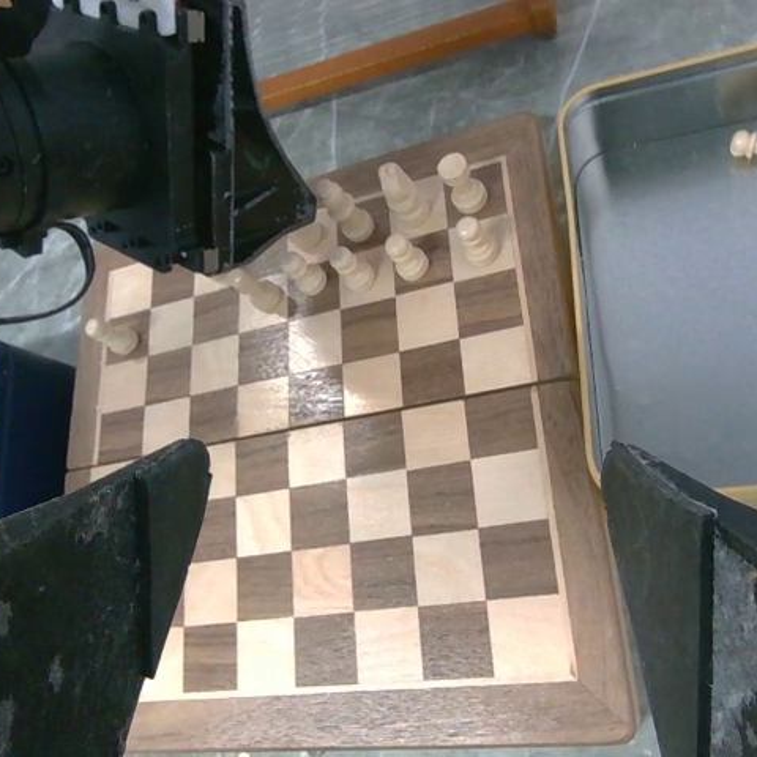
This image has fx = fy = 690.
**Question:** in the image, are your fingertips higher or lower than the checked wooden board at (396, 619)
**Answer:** higher

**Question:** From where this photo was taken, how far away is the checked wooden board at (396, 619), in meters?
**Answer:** about 0.297 meters

